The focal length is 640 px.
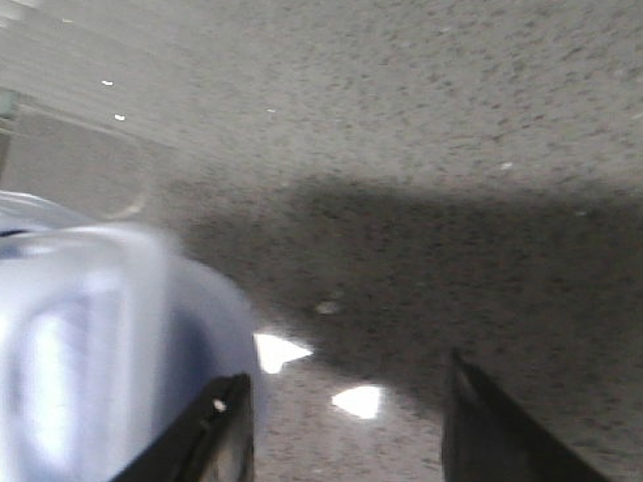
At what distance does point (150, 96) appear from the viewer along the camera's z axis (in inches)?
25.86

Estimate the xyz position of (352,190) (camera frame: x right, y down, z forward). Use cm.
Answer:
(1.8, -3.0, 38.4)

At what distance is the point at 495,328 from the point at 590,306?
4.5 cm

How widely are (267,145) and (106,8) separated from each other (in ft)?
1.593

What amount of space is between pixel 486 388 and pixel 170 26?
62.6cm

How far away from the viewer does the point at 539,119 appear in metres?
0.292

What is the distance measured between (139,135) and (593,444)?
539mm

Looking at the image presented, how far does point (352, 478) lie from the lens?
1.102 ft

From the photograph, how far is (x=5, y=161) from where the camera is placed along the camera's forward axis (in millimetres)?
1088

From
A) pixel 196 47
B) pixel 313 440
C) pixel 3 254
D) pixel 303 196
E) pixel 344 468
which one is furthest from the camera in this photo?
pixel 196 47

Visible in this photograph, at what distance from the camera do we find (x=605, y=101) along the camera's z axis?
269mm

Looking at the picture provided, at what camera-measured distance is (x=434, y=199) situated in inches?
13.06

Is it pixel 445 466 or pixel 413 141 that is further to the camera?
pixel 413 141

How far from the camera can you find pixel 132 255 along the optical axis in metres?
0.184

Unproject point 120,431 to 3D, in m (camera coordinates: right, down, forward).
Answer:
(-0.053, 0.050, 0.170)

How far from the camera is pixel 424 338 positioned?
318 millimetres

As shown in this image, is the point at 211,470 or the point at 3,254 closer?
the point at 211,470

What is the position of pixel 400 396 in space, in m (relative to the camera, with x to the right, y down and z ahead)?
(0.040, 0.078, 0.322)

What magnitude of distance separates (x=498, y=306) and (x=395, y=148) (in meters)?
0.116

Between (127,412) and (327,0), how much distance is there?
1.144 feet

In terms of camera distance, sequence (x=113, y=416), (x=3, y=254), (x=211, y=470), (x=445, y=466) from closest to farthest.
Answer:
1. (x=211, y=470)
2. (x=445, y=466)
3. (x=113, y=416)
4. (x=3, y=254)

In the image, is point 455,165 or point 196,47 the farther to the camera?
point 196,47

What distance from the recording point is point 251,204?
1.535 ft
